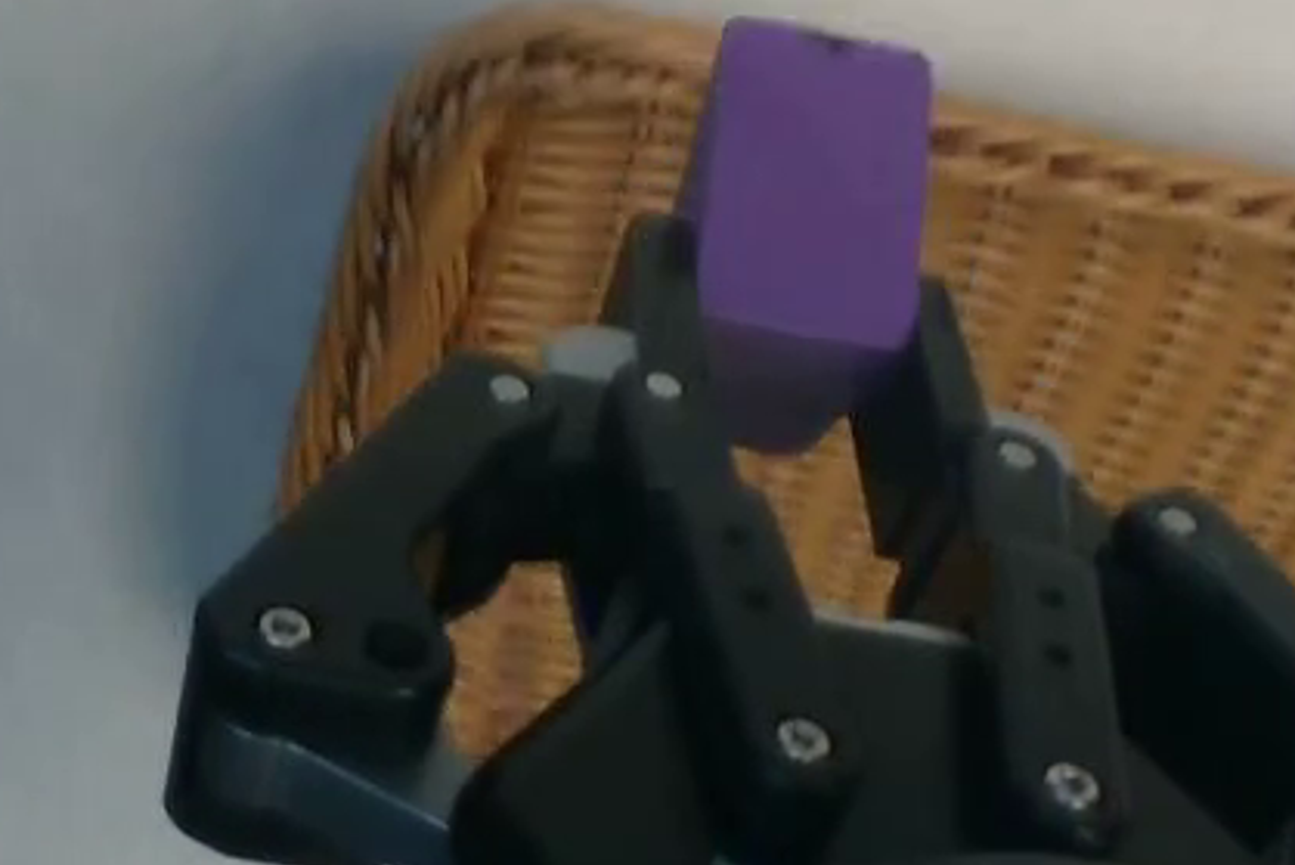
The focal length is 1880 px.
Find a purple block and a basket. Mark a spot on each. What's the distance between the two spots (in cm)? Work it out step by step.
Purple block: pixel (803, 184), depth: about 21.7 cm
Basket: pixel (1265, 339), depth: about 43.3 cm
Difference in the image plane: about 14.0 cm
Depth difference = 43.3 - 21.7 = 21.6 cm
Straight-line distance = sqrt(difference in the image plane^2 + depth difference^2) = sqrt(14.0^2 + 21.6^2) = 25.7 cm
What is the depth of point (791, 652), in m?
0.147
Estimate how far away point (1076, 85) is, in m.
0.403
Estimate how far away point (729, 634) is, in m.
0.148
